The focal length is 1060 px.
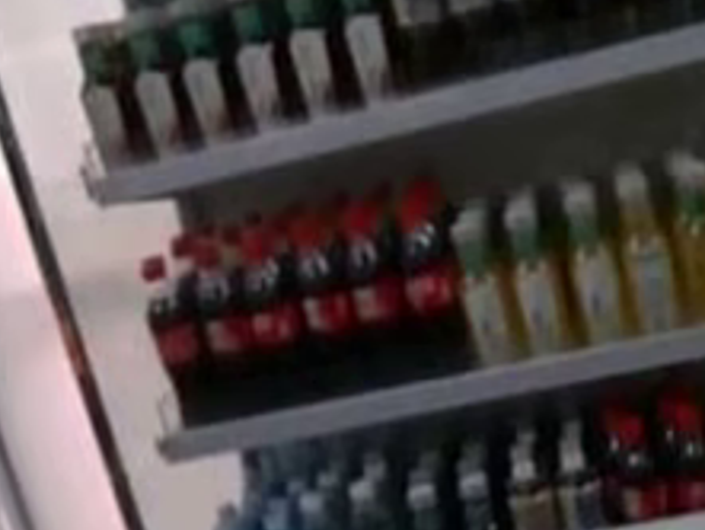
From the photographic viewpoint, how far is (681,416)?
4.364ft

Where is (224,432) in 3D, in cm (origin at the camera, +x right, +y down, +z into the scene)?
(-16.8, 22.7, 143.0)

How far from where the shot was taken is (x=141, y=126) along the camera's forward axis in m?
1.44

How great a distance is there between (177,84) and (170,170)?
112mm

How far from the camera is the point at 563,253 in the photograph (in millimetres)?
1347

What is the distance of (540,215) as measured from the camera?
4.555ft

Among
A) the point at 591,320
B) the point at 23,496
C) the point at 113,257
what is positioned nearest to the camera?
the point at 591,320

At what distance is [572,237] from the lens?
132.6 centimetres

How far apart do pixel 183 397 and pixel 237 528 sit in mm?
203

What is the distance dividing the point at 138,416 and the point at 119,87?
84.7 centimetres

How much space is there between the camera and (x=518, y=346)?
135.0 centimetres

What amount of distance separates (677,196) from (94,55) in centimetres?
77.1

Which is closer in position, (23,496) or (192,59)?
(192,59)

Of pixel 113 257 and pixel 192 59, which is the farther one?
pixel 113 257

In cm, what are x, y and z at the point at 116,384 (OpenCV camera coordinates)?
(-45.3, 23.7, 209.6)

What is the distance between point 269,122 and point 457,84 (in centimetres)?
25.3

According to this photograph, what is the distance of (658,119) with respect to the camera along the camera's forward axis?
1567mm

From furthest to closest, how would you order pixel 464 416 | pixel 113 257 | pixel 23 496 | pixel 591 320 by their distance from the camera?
pixel 23 496 > pixel 113 257 > pixel 464 416 > pixel 591 320

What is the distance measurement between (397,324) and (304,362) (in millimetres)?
141

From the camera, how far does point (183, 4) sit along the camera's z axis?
1.41 metres

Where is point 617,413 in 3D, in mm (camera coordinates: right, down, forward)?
(360, 200, 1388)

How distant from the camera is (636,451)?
1.33 m

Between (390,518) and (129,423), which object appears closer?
(390,518)
